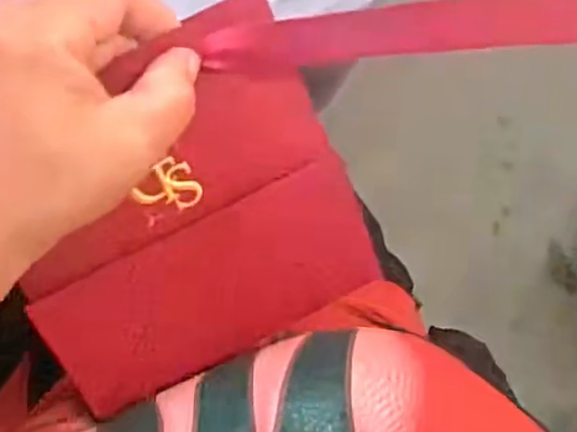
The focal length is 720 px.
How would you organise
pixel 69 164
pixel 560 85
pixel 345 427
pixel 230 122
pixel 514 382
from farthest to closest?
pixel 514 382 > pixel 560 85 > pixel 230 122 > pixel 345 427 > pixel 69 164

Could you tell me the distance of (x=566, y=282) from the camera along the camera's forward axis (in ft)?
4.318

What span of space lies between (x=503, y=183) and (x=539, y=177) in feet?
0.196

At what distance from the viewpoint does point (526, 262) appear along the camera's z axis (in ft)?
4.322

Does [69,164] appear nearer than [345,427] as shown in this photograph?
Yes

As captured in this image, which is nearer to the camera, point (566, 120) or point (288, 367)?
point (288, 367)

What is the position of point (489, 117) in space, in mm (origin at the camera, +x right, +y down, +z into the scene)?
(343, -168, 1245)

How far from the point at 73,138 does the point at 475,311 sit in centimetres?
117.2

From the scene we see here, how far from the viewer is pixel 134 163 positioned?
0.768 feet

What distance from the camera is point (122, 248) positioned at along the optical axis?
286mm

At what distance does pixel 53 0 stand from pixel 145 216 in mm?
95

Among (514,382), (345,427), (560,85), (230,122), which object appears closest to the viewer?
(345,427)

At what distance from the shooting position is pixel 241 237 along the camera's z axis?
11.76 inches

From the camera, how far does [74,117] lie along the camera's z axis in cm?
21.7

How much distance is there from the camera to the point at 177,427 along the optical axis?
0.925 feet

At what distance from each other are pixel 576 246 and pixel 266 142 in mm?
1145

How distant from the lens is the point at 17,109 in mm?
210

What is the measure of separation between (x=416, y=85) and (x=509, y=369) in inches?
21.42

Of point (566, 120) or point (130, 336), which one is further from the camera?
point (566, 120)

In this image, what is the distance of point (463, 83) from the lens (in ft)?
4.050

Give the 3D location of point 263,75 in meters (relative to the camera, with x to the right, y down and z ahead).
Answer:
(-0.010, -0.055, 0.281)

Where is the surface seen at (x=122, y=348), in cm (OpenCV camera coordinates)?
(-6.9, 5.5, 29.9)

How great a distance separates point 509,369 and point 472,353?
31.89 inches
